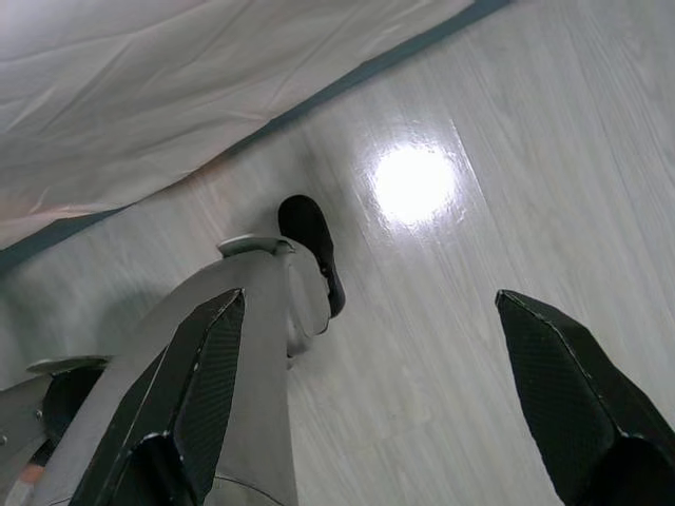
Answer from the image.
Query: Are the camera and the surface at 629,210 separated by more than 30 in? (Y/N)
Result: N
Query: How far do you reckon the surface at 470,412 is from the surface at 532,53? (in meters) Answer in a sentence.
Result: A string stretched from the surface at 470,412 to the surface at 532,53 would measure 0.531 m.
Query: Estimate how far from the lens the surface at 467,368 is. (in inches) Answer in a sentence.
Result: From the lens, the surface at 467,368 is about 25.4 in away.
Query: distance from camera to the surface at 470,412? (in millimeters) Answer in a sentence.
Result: Relative to the camera, the surface at 470,412 sits at a depth of 651 mm.
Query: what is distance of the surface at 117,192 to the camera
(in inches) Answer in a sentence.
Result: From the lens, the surface at 117,192 is about 14.8 in away.
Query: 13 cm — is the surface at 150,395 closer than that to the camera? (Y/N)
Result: Y
